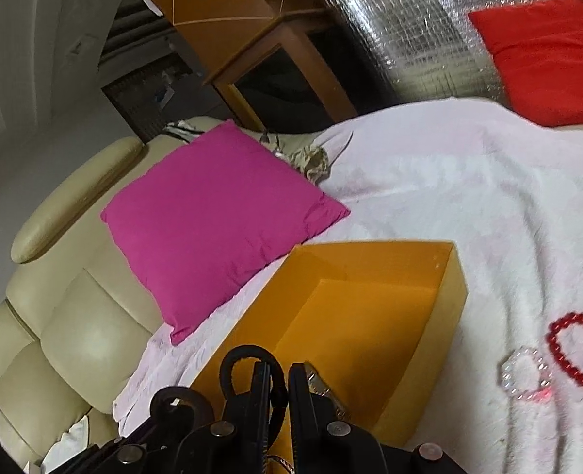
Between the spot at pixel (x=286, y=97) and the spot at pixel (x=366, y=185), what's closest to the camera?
the spot at pixel (x=366, y=185)

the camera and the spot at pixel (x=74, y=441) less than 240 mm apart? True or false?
false

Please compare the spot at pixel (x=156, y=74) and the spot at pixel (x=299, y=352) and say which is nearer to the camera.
the spot at pixel (x=299, y=352)

